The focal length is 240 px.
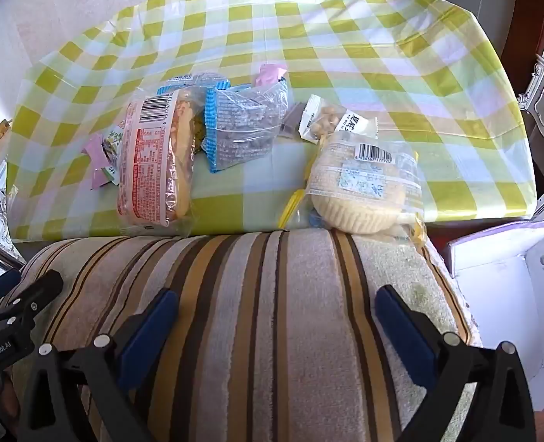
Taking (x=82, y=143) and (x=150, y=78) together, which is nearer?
(x=82, y=143)

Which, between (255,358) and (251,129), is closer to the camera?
(255,358)

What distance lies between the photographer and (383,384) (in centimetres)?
7.1

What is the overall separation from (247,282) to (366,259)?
69mm

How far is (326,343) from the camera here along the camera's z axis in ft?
0.294

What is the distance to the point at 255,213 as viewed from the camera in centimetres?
19.0

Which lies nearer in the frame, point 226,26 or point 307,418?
point 307,418

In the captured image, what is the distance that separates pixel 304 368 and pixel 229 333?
0.035 metres

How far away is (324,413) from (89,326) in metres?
0.124

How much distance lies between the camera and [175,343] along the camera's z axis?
90 millimetres

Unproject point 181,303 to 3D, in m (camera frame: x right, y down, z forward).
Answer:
(-0.045, 0.041, 0.108)

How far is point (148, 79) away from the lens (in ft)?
1.200

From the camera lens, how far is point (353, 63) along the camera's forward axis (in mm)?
317

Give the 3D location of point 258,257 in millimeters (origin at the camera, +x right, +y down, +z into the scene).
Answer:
(-8, 20, 133)

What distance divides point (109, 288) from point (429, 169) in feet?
0.932

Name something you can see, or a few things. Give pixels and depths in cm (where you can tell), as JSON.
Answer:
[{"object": "striped towel-covered cushion", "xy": [262, 317], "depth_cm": 10.1}, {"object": "white open cardboard box", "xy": [518, 297]}]

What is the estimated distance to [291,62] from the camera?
328 mm

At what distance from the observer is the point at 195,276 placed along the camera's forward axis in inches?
4.81
